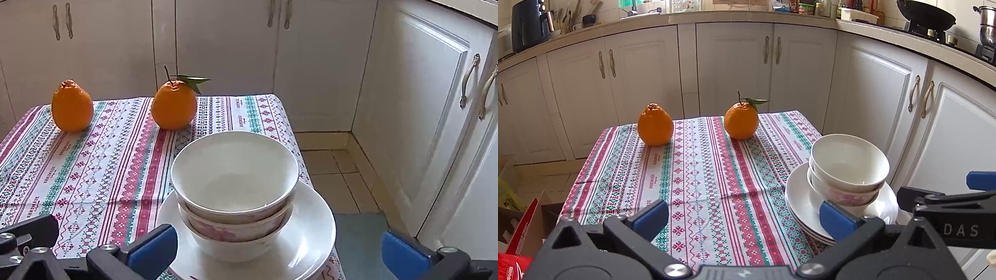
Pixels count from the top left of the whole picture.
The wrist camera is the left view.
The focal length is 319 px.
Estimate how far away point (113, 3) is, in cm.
94.0
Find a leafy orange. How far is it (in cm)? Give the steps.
Location: (174, 106)
Edges: (166, 129), (185, 75)
Span in the image = sqrt((185 - 166)**2 + (129 - 75)**2) = 57 px
Real span ~ 9.5 cm
Depth = focal length * real span / span in the image = 319 * 9.5 / 57 = 53.2 cm
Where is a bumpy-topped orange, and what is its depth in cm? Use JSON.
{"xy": [71, 106], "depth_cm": 45.4}
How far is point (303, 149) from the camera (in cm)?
146.9
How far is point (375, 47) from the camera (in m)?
1.166
